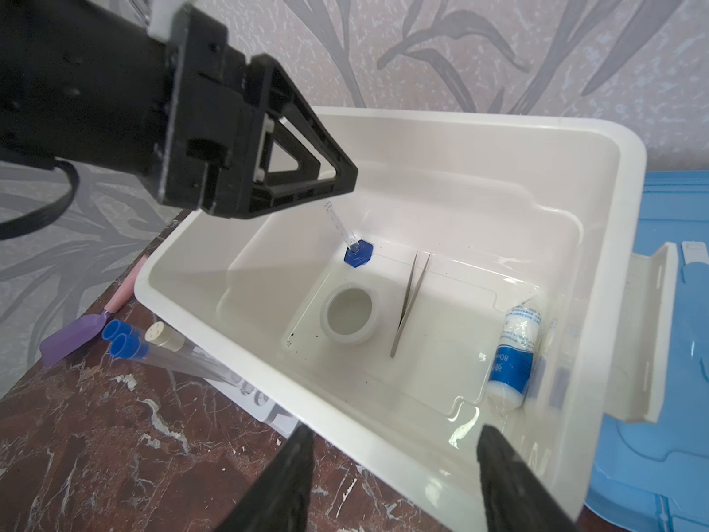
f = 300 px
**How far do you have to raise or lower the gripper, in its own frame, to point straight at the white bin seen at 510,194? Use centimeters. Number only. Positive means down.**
-2.2

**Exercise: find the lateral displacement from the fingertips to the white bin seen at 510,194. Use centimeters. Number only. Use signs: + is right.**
10.8

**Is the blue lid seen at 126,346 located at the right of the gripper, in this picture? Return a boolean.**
false

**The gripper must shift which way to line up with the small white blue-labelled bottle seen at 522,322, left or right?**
right

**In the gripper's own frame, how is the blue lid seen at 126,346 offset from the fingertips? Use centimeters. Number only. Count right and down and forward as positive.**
[-19.3, 6.0, 11.3]

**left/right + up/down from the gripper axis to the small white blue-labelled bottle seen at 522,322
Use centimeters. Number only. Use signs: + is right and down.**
[12.7, 8.4]

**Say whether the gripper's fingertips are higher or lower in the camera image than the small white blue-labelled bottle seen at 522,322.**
lower

